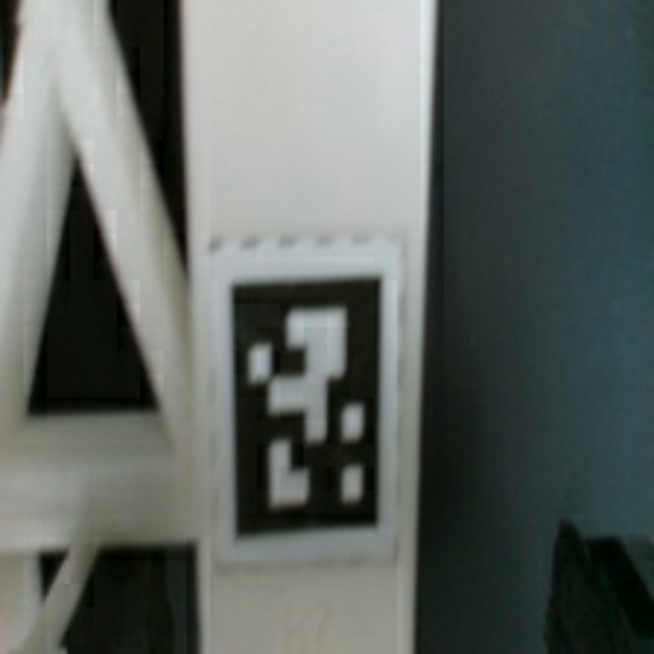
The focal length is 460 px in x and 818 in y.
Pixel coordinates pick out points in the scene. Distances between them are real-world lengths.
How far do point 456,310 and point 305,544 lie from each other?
4.3cm

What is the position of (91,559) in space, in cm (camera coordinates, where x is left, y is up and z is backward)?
(3.5, -2.0, -6.8)

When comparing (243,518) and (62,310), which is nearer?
(243,518)

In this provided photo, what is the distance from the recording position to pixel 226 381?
62mm

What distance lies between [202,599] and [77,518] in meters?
0.022

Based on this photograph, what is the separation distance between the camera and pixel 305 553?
6.6 cm

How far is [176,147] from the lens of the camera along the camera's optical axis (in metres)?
0.085

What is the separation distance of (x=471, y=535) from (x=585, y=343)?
0.032 m

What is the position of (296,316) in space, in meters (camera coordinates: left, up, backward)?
(0.005, 0.000, -0.061)

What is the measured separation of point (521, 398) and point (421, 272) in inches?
1.76

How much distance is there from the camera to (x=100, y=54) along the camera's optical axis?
70 mm

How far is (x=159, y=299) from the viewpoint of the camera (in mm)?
70

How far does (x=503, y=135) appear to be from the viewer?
88 mm

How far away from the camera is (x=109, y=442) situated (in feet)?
0.245

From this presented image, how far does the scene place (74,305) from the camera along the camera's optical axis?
0.287 ft

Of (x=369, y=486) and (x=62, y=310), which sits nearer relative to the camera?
(x=369, y=486)

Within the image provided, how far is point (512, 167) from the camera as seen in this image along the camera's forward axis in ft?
0.292

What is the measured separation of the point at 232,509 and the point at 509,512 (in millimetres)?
62

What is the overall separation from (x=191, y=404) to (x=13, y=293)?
0.031 meters

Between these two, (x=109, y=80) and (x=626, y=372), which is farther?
(x=626, y=372)

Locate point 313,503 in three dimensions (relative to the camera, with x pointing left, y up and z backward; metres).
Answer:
(0.003, -0.014, -0.065)
